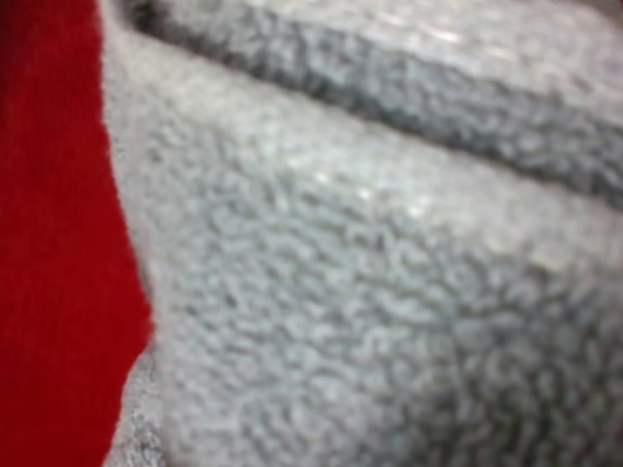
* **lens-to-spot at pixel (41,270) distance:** 0.228 meters
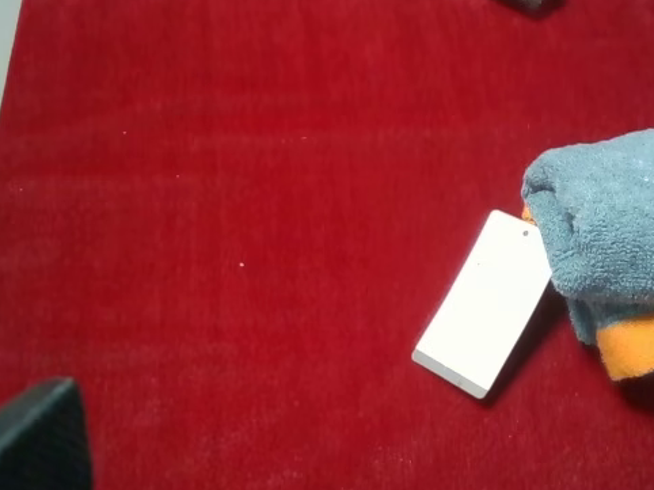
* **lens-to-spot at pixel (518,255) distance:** 0.371 meters
